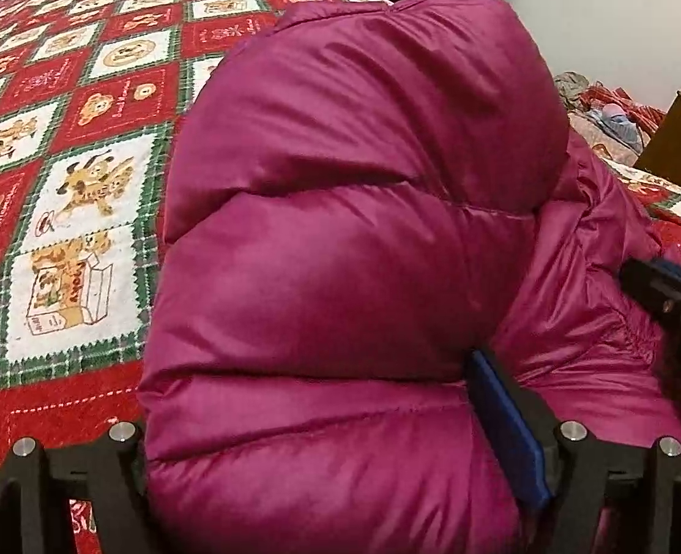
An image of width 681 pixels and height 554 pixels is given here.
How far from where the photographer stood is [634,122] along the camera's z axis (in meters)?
0.955

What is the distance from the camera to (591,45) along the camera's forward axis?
108.4 cm

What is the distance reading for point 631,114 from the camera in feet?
3.119

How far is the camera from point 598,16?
979 mm

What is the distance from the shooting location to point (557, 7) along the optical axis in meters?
1.084

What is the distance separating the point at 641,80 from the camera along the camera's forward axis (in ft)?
3.354
